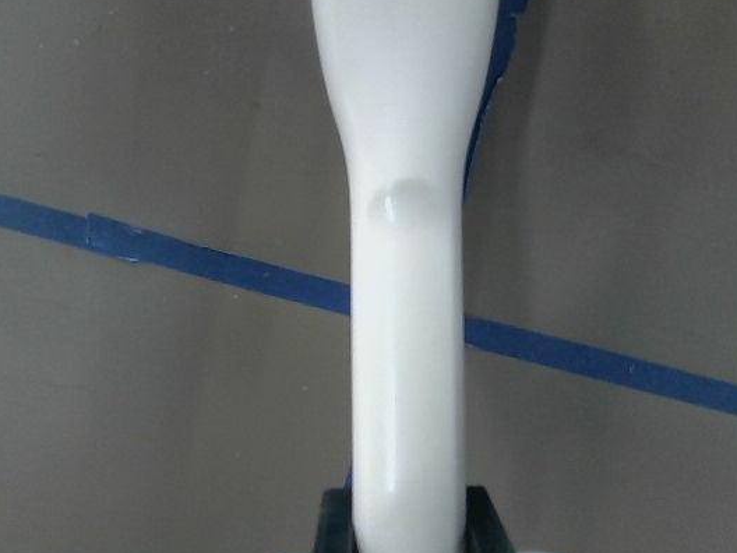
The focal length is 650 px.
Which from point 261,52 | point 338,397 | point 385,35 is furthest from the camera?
point 338,397

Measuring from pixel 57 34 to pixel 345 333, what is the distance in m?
0.118

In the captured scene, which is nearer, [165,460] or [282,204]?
[282,204]

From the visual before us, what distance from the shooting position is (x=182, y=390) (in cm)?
20.6

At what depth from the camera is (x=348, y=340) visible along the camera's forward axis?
20.0cm

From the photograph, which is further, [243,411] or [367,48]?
[243,411]

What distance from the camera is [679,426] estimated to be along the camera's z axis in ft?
0.676

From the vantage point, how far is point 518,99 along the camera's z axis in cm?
18.1

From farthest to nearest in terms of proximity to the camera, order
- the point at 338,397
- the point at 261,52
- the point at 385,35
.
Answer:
the point at 338,397, the point at 261,52, the point at 385,35

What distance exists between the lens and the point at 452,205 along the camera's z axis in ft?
0.429

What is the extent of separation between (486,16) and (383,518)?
0.102m

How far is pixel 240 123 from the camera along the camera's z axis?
0.184 m

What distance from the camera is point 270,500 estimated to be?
8.45 inches

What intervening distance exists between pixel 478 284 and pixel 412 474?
0.270 feet

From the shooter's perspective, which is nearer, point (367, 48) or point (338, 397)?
point (367, 48)

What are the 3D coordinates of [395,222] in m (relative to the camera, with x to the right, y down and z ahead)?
(0.005, -0.011, 0.129)

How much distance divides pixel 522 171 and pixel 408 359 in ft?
0.275

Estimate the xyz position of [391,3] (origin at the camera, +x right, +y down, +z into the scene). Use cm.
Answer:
(0.4, -5.3, 12.6)

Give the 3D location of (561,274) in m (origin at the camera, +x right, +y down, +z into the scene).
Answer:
(0.058, -0.001, 0.194)

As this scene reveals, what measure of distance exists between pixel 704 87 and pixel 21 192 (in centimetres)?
19.8

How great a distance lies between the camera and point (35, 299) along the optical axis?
19.9cm

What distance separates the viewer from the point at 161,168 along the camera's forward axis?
7.40 inches
